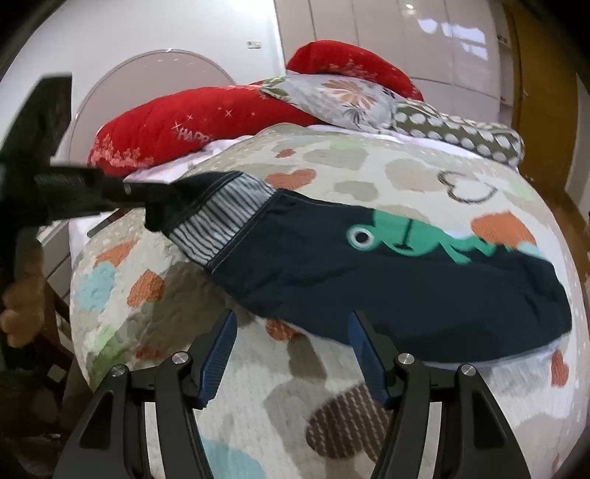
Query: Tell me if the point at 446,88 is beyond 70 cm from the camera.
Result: Yes
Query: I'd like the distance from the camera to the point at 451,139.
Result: Approx. 44.5 cm
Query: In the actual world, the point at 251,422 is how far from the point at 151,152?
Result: Approx. 85.4 cm
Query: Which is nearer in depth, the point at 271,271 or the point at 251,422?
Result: The point at 251,422
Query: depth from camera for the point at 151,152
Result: Approx. 64.2 cm
